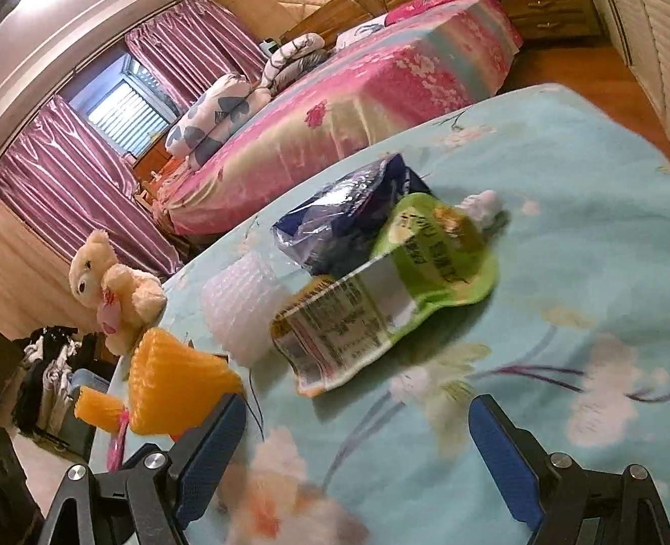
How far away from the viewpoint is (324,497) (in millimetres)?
109

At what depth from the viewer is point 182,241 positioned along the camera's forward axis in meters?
2.045

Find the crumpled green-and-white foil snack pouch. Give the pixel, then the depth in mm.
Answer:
(389, 288), 134 mm

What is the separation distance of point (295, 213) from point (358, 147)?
0.431 metres

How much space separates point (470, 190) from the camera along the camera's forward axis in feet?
0.549

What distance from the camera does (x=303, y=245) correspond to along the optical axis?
0.567 feet

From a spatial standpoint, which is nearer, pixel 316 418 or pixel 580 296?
pixel 580 296

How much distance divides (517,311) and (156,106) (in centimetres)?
342.6

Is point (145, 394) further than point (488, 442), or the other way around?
point (145, 394)

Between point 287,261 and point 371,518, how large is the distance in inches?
7.59

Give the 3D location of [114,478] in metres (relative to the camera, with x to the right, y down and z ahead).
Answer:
(-0.063, 0.053, 0.056)

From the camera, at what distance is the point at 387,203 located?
0.165 metres

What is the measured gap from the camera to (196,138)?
1.383m

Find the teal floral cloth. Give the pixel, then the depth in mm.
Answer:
[601, 247], 98 mm

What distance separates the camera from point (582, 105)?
14.9 cm

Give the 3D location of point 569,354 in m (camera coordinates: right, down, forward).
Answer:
(0.083, 0.027, 0.085)

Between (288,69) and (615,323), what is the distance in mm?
1969

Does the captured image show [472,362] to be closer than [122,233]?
Yes

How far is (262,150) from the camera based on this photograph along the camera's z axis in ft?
2.465
